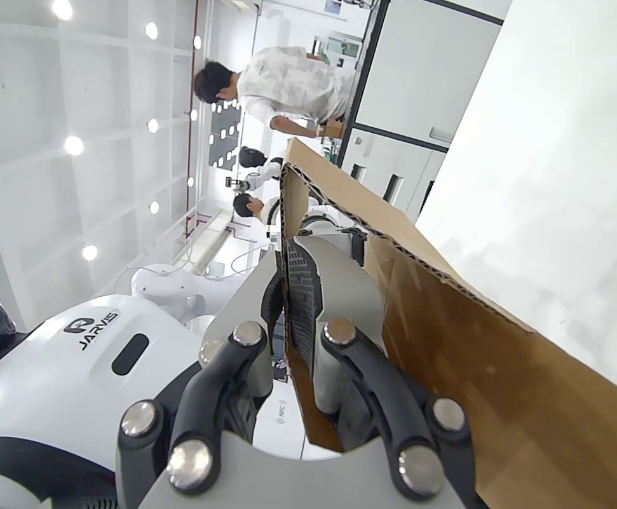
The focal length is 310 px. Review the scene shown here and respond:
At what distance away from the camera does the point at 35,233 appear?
3854 millimetres

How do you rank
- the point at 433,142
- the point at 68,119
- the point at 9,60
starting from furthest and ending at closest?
the point at 68,119
the point at 9,60
the point at 433,142

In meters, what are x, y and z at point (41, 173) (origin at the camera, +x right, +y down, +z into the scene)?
(-3.401, -1.022, 3.811)

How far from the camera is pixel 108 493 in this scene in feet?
1.110

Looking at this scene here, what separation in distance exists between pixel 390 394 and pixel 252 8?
25.055 feet

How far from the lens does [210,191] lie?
7.369 metres

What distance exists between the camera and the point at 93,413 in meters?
0.334

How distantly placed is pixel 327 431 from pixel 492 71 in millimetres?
715

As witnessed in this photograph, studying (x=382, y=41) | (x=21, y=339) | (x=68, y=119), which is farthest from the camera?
(x=68, y=119)

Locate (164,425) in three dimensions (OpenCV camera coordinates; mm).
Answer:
(-33, 39, 69)

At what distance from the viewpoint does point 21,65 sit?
10.791ft

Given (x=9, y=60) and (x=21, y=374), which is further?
(x=9, y=60)

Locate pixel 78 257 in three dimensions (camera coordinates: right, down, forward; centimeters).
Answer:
(-343.3, 4.5, 451.3)

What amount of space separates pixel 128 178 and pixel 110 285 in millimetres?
1851

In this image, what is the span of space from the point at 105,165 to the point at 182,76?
8.427 ft

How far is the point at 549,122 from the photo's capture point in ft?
1.275

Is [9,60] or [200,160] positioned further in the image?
[200,160]

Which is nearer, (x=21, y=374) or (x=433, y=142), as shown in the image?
(x=21, y=374)

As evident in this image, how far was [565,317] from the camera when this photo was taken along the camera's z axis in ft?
0.972

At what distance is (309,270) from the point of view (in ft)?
0.358

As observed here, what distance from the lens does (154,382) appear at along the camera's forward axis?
1.291ft

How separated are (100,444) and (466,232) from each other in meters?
0.604

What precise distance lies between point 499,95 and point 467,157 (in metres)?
0.118
